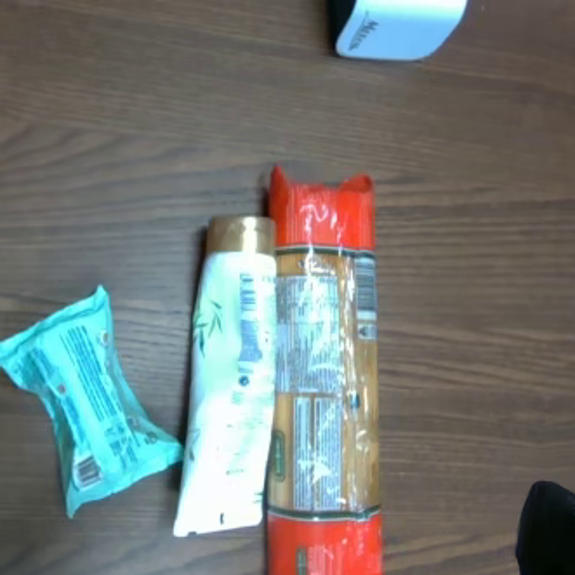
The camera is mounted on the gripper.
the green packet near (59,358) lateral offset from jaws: left 9.5 cm
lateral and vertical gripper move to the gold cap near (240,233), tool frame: right 1.8 cm / down 4.5 cm
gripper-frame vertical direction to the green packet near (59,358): down
